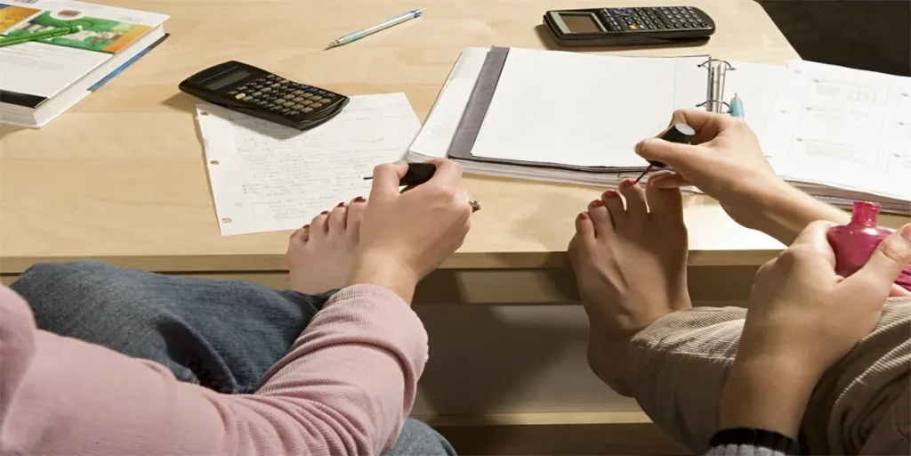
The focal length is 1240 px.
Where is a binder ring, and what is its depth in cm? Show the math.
Position in the image: (716, 85)
Edge pixels: (715, 111), (716, 59)
Span in pixels = √((716 - 715)² + (111 - 59)²) = 52 px
Real span ≈ 5.0 cm
Depth = focal length × real span / span in pixels = 1240 × 5.0 / 52 = 119.2 cm
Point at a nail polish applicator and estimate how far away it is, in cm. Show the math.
Position in the image: (671, 137)
Edge pixels: (634, 183), (688, 125)
Span in pixels = √((688 - 634)² + (183 - 125)²) = 79 px
Real span ≈ 6.9 cm
Depth = focal length × real span / span in pixels = 1240 × 6.9 / 79 = 108.3 cm
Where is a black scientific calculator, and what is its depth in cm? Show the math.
Position in the image: (265, 95)
Edge pixels: (183, 80), (340, 111)
Span in pixels = √((340 - 183)² + (111 - 80)²) = 160 px
Real span ≈ 15.6 cm
Depth = focal length × real span / span in pixels = 1240 × 15.6 / 160 = 120.9 cm
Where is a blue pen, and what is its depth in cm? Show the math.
Position in the image: (374, 28)
Edge pixels: (326, 46), (420, 11)
Span in pixels = √((420 - 326)² + (46 - 11)²) = 100 px
Real span ≈ 11.1 cm
Depth = focal length × real span / span in pixels = 1240 × 11.1 / 100 = 137.6 cm
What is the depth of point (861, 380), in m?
0.940
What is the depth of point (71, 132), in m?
1.158
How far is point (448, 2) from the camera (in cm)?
146.0
